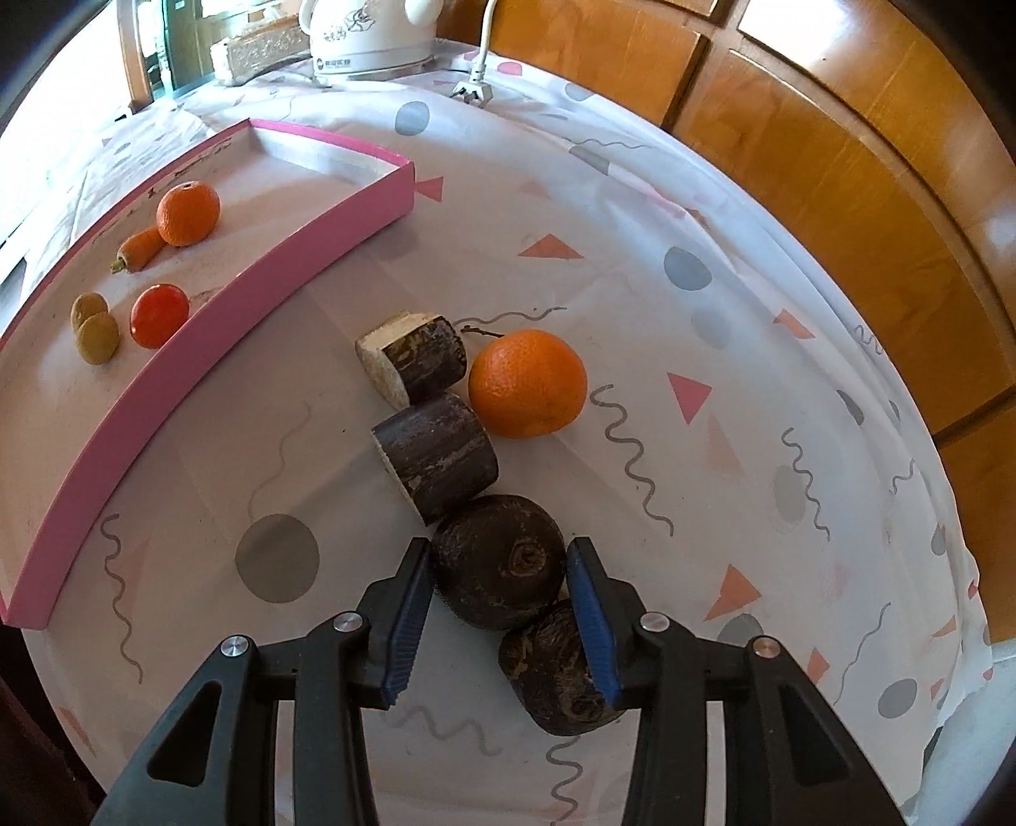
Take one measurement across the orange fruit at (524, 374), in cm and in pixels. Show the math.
Actual size: about 3.6 cm
Endpoints: (514, 332), (540, 435)
Apparent size = sqrt((540 - 514)^2 + (435 - 332)^2) = 106 px
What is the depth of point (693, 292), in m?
0.193
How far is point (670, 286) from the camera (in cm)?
19.5
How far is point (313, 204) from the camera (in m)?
0.169
